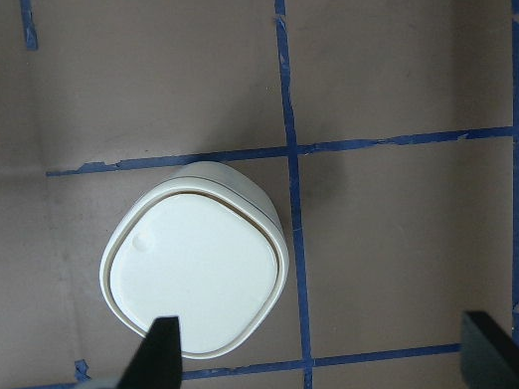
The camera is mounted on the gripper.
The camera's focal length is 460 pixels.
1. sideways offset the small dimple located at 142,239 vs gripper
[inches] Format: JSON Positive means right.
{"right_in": -4.6}
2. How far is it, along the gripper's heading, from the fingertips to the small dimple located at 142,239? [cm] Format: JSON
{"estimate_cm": 17.7}
